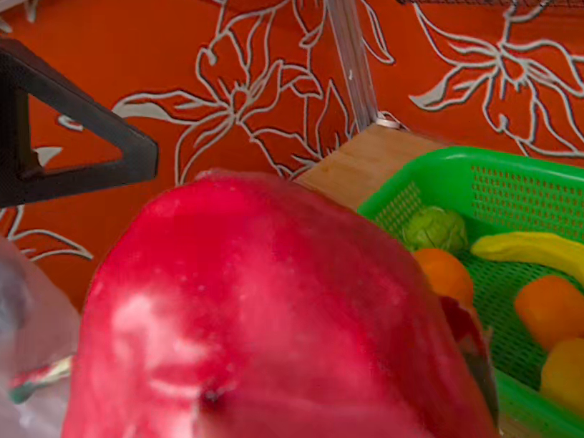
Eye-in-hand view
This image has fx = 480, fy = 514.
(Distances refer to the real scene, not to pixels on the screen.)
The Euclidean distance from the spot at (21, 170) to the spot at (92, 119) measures 1.7 in.
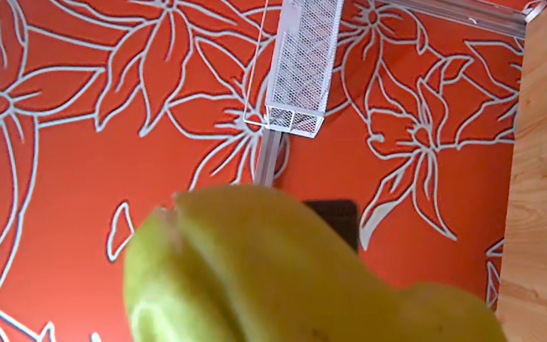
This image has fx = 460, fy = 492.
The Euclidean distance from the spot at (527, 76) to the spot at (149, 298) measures 32.2 in.
